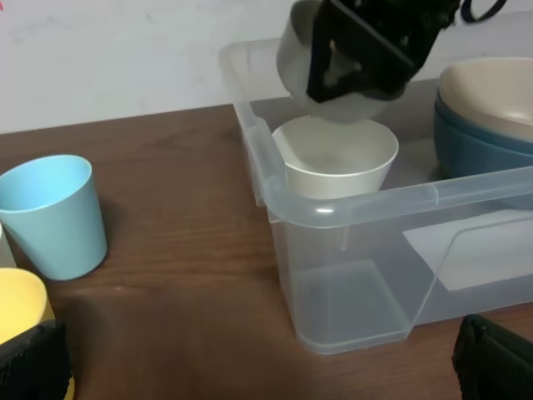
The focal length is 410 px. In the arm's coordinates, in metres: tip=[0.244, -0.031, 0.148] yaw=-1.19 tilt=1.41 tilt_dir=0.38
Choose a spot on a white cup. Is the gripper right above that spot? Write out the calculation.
White cup: at (336, 155)
Spot straight below the gripper: below the picture
Error right in the picture ≈ 0.084 m
Error up in the picture ≈ 0.318 m
Picture right, in the arm's axes = (cos(yaw), sin(yaw)) = (cos(-1.19), sin(-1.19)) = (0.372, -0.928)
Picture up, in the arm's axes = (-sin(yaw), cos(yaw)) = (0.928, 0.372)
Move = error right * picture right + error up * picture up = 0.084 * (0.372, -0.928) + 0.318 * (0.928, 0.372) = (0.326, 0.040) m
Target = tip + move = (0.244, -0.031) + (0.326, 0.040) = (0.570, 0.009) m
Distance to move = sqrt(0.326^2 + 0.040^2) = 0.328 m
Lined up (within 0.02 m)? 0.328 >= 0.02, so no
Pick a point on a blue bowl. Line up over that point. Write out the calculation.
Blue bowl: at (475, 139)
Spot straight below the gripper: below the picture
Error right in the picture ≈ 0.182 m
Error up in the picture ≈ 0.240 m
Picture right, in the arm's axes = (cos(yaw), sin(yaw)) = (cos(-1.19), sin(-1.19)) = (0.372, -0.928)
Picture up, in the arm's axes = (-sin(yaw), cos(yaw)) = (0.928, 0.372)
Move = error right * picture right + error up * picture up = 0.182 * (0.372, -0.928) + 0.240 * (0.928, 0.372) = (0.290, -0.080) m
Target = tip + move = (0.244, -0.031) + (0.290, -0.080) = (0.534, -0.111) m
Distance to move = sqrt(0.290^2 + (-0.080)^2) = 0.301 m
Lined up already (within 0.02 m)? 0.301 >= 0.02, so no
